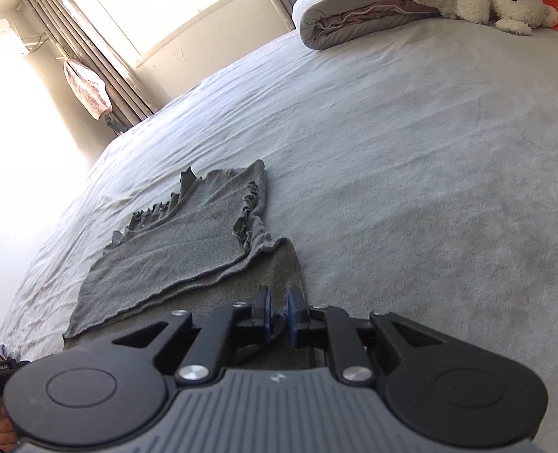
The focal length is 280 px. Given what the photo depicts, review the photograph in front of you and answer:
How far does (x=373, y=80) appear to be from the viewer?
343 mm

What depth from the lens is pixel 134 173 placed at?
27.48 inches

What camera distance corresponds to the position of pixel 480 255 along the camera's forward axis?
0.13 meters

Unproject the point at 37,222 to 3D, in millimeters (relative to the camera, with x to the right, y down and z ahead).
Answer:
(-1722, -22, 1432)

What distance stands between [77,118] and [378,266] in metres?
2.87

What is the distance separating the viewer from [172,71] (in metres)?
2.19

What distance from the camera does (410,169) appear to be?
0.20 meters

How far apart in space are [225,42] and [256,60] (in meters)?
1.53

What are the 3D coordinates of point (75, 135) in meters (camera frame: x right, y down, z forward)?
(-1.858, -0.828, 1.942)

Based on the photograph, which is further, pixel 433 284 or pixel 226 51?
pixel 226 51

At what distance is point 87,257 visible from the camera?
1.542 feet

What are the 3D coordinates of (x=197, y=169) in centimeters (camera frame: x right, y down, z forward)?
(-13.2, -9.2, 43.3)

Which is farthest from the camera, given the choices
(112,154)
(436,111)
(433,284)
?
(112,154)

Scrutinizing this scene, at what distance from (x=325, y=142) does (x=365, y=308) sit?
204 millimetres

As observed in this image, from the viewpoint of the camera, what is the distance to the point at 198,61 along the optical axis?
2.14 meters

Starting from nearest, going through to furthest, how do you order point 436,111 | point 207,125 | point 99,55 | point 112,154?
1. point 436,111
2. point 207,125
3. point 112,154
4. point 99,55

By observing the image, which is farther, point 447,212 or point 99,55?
point 99,55

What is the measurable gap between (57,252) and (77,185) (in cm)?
159.5

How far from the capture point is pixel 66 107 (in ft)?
6.11

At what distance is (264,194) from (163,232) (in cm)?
14.3

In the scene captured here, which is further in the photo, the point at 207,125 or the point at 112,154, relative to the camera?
the point at 112,154

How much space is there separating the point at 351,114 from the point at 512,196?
0.725 ft

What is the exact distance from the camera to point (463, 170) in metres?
0.17
